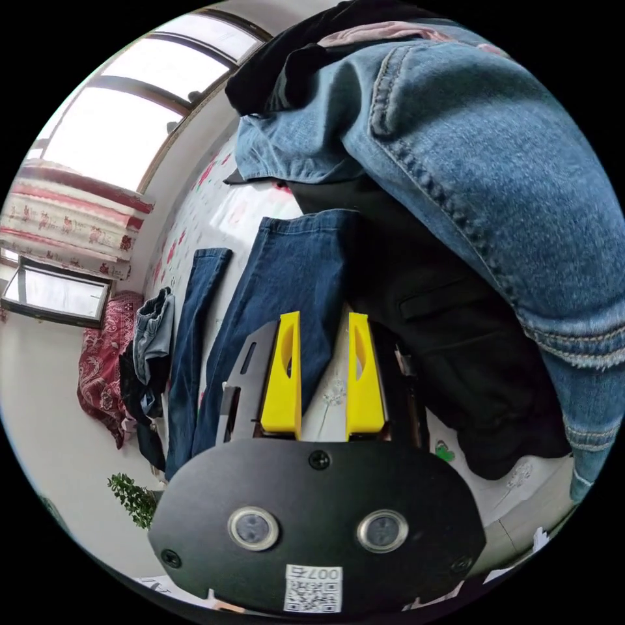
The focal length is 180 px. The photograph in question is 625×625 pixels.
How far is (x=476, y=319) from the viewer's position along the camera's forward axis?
13.7 cm

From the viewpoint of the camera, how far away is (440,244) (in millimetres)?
151

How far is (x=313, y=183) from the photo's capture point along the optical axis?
0.772 feet

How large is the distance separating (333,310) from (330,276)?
0.148 feet

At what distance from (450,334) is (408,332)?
4.4cm

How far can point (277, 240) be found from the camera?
1.033 feet

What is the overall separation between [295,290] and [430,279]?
0.616 feet

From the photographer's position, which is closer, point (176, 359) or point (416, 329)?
point (416, 329)

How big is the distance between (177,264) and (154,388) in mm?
662

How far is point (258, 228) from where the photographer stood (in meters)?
0.39

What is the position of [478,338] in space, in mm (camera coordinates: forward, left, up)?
(135, -157, -18)

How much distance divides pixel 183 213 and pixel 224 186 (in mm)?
771

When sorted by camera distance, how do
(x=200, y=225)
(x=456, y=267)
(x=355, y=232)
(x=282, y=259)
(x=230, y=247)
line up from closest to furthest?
(x=456, y=267) → (x=355, y=232) → (x=282, y=259) → (x=230, y=247) → (x=200, y=225)

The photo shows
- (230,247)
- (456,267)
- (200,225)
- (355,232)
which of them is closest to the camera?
(456,267)

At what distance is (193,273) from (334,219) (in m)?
0.58

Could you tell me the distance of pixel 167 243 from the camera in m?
1.17

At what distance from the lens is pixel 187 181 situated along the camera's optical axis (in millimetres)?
1197

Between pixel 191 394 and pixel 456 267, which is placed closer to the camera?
pixel 456 267

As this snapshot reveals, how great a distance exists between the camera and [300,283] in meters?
0.28

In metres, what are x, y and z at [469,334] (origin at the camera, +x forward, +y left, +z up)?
(0.141, -0.151, -0.014)

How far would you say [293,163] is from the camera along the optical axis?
241 millimetres

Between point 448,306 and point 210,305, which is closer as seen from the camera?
point 448,306

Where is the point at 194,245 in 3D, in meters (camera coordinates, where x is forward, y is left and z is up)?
(0.666, 0.527, 0.326)
